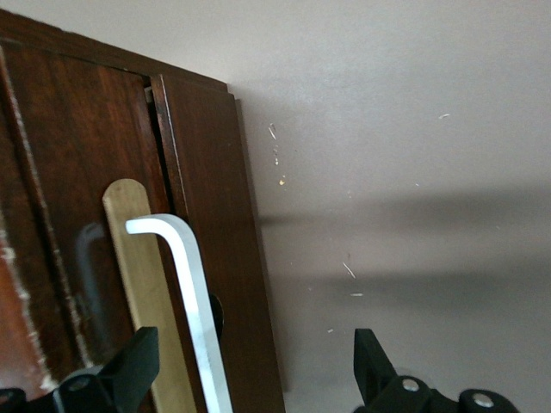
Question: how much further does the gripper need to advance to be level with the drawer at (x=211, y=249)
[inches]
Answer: 2.8 inches forward.

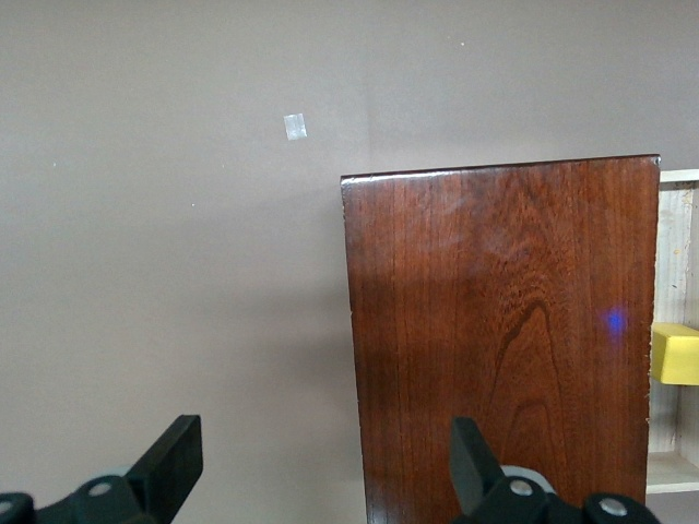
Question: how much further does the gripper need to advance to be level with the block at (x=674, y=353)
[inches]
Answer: 9.3 inches forward.

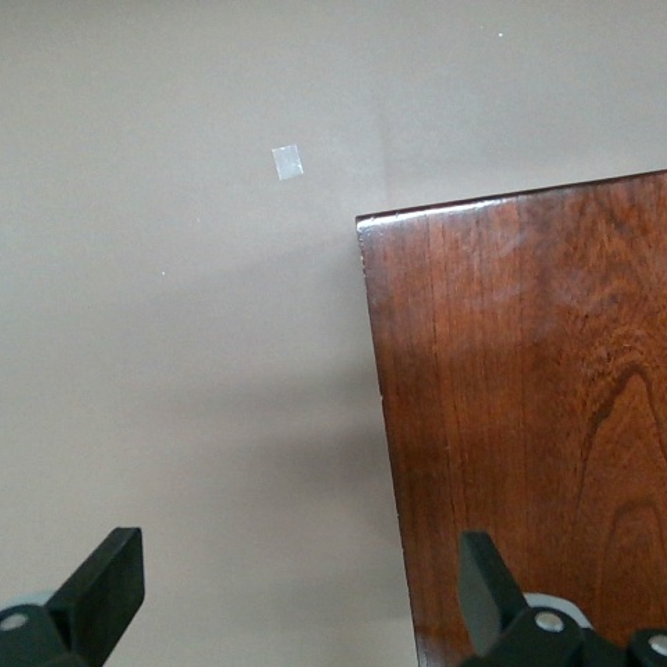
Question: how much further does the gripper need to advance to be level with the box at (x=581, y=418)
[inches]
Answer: 6.8 inches forward.

